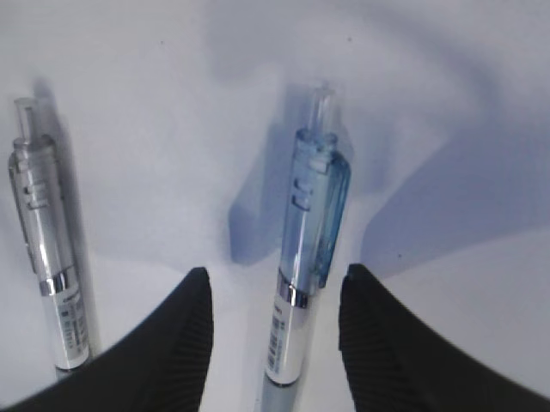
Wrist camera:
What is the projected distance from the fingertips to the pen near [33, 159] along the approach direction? Estimated 0.5 inches.
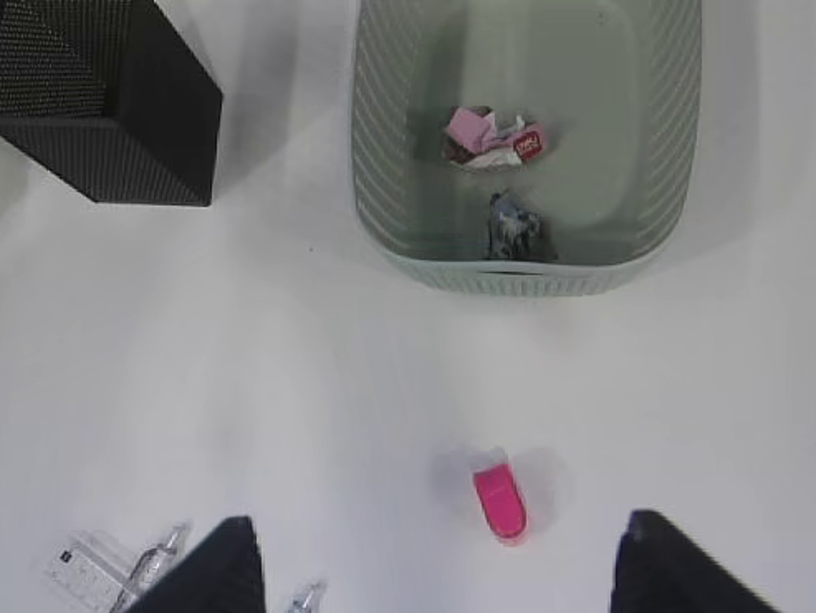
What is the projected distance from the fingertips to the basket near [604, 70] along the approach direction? Estimated 15.1 inches.
